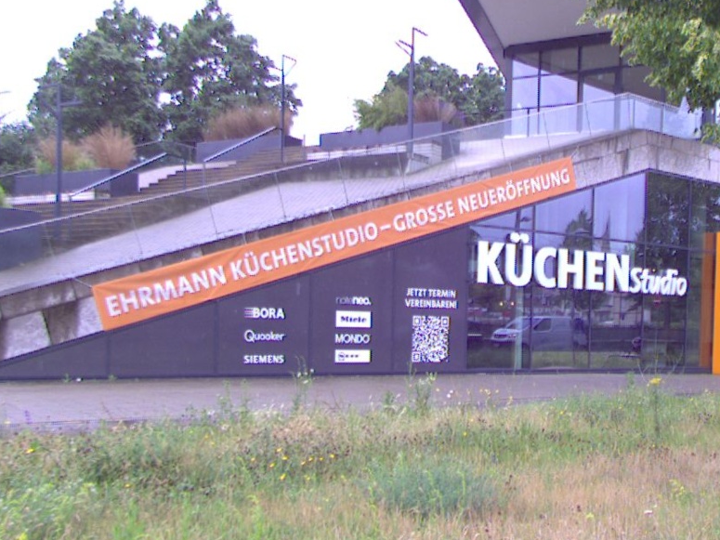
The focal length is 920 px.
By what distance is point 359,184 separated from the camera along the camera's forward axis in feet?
72.1

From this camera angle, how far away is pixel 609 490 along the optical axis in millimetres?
6467

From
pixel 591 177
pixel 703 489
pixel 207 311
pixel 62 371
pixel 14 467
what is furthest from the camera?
pixel 591 177

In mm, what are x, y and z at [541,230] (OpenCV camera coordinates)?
(4409, -905, 22115)

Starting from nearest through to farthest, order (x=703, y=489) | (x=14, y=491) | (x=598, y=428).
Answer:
(x=14, y=491) < (x=703, y=489) < (x=598, y=428)

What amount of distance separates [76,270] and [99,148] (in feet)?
32.3

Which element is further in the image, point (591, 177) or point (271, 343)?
point (591, 177)

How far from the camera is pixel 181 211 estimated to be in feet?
72.7

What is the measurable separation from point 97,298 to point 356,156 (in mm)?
8855

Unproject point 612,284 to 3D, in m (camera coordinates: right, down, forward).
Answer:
(6.50, 0.35, 23.20)

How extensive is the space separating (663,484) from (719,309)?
20230 mm

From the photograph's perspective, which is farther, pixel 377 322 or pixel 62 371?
pixel 377 322

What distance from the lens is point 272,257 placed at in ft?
60.7

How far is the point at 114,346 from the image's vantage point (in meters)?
16.9

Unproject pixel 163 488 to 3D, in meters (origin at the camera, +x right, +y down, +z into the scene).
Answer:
(-1.30, 1.40, 6.22)

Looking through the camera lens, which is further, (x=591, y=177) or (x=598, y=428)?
(x=591, y=177)

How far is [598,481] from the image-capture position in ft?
22.5

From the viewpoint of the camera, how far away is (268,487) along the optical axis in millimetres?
6432

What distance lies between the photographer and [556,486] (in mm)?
6556

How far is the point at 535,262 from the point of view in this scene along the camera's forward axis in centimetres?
2191

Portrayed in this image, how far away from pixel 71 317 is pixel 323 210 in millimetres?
5354

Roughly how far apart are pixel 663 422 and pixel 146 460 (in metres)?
6.59

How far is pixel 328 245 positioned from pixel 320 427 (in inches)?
406
